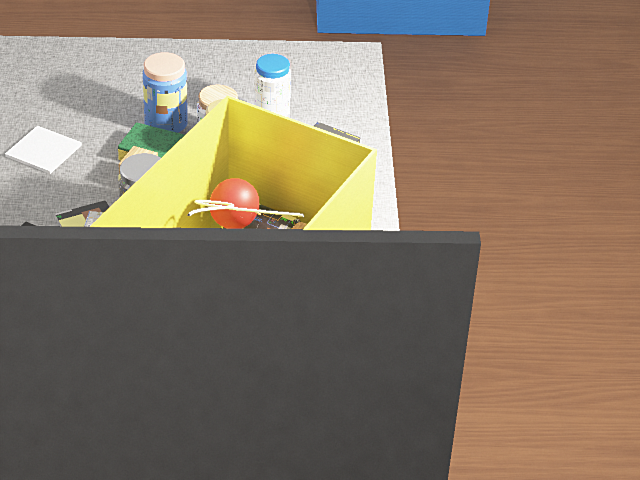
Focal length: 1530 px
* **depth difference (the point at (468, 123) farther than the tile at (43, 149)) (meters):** 1.35
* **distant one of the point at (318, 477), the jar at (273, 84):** jar at (273, 84)
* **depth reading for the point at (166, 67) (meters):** 2.56
